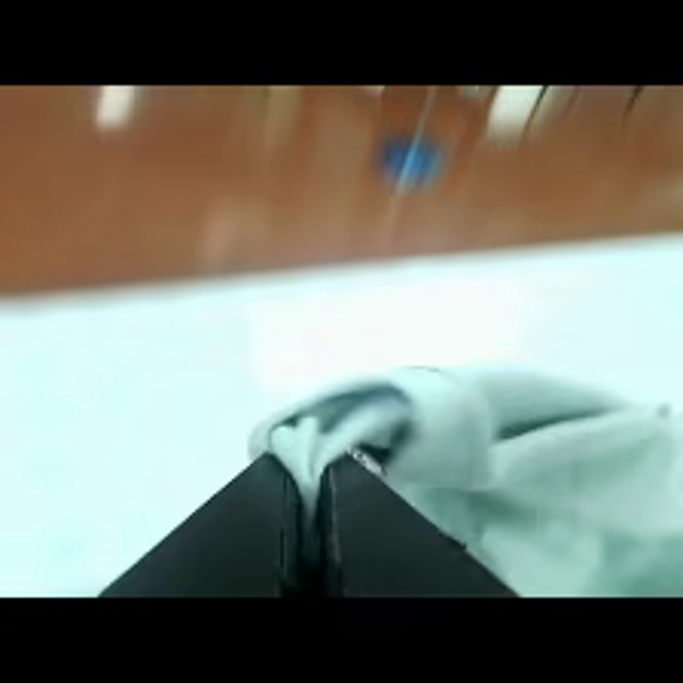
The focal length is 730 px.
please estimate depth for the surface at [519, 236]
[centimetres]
105.6 centimetres from the camera.
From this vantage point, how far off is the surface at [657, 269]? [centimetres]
Close to 107.1 centimetres.
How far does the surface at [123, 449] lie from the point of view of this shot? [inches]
Around 28.1 inches.
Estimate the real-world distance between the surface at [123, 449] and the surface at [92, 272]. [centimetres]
My estimate is 24.6 centimetres.
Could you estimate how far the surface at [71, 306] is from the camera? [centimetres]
Depth: 81.9 centimetres.
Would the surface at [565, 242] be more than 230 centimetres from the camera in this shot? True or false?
False
